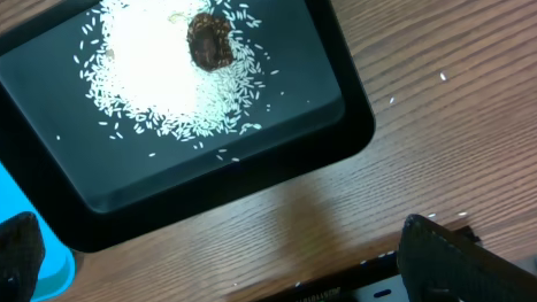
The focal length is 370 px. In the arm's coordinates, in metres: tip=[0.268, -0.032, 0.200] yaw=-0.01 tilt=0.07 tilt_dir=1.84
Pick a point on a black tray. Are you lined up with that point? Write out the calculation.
Black tray: at (108, 194)
Where the gripper would land: (225, 50)
Offset right in the image ≈ -0.107 m
Offset up in the image ≈ -0.138 m
Image right, in the arm's axes = (cos(yaw), sin(yaw)) = (cos(-0.01), sin(-0.01)) = (1.000, -0.010)
Image up, in the arm's axes = (-sin(yaw), cos(yaw)) = (0.010, 1.000)
Move = offset right * image right + offset up * image up = -0.107 * (1.000, -0.010) + (-0.138) * (0.010, 1.000) = (-0.108, -0.137) m
Target = tip + move = (0.268, -0.032) + (-0.108, -0.137) = (0.160, -0.169) m
Distance to move = sqrt((-0.108)^2 + (-0.137)^2) = 0.174 m
Lined up (within 0.02 m)? 0.174 >= 0.02, so no
